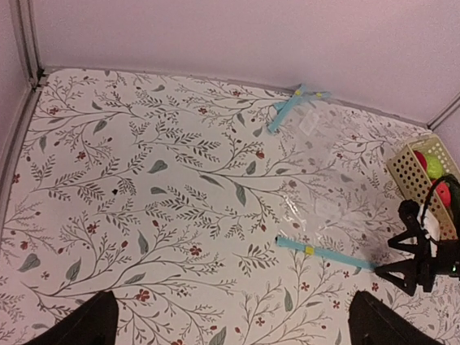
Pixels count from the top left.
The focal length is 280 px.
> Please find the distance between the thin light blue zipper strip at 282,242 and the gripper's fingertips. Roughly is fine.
32 cm.
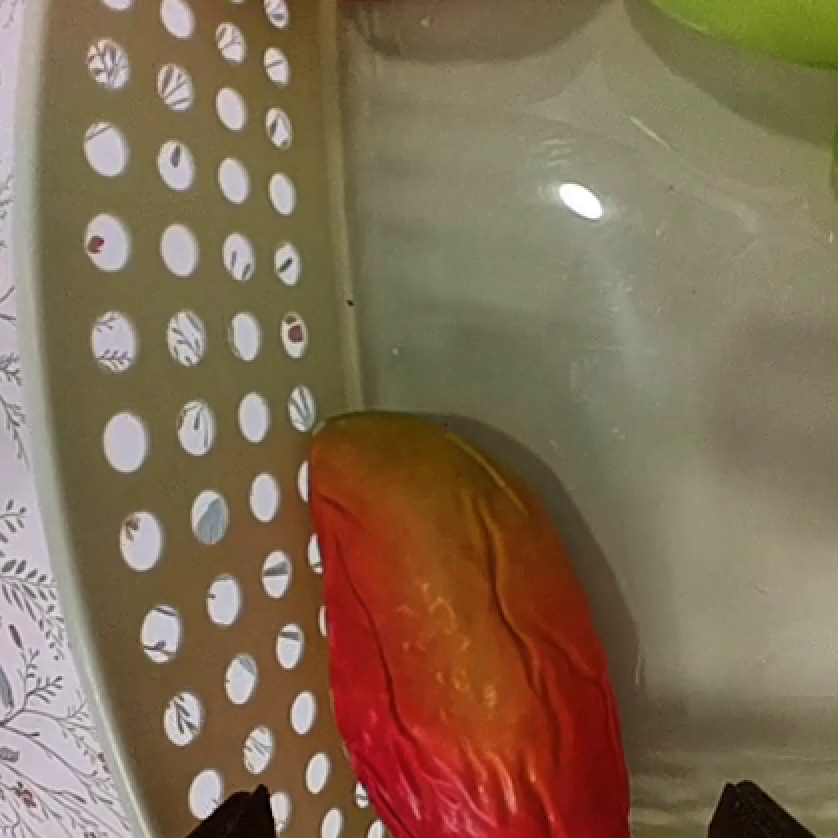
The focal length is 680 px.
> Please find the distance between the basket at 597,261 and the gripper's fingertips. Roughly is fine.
11 cm.
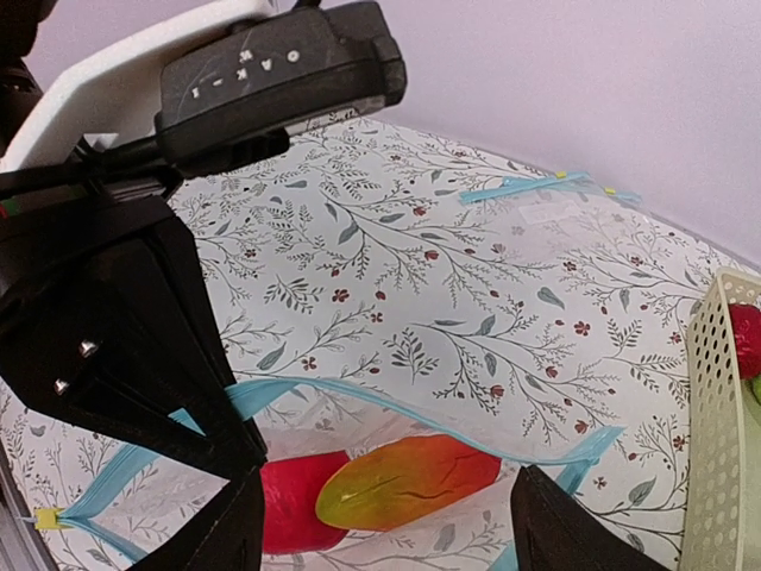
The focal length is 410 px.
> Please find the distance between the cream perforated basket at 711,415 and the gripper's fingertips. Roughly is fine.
30 cm.
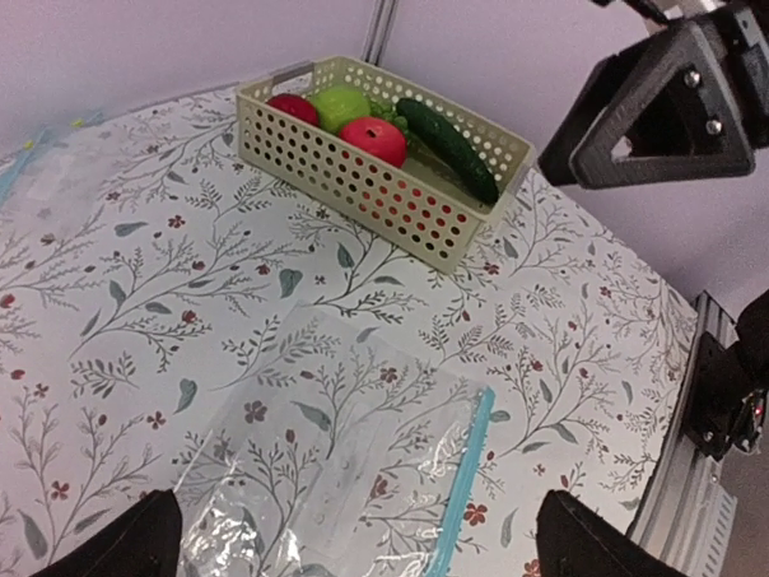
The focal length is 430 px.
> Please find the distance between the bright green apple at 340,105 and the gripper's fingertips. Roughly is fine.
44 cm.
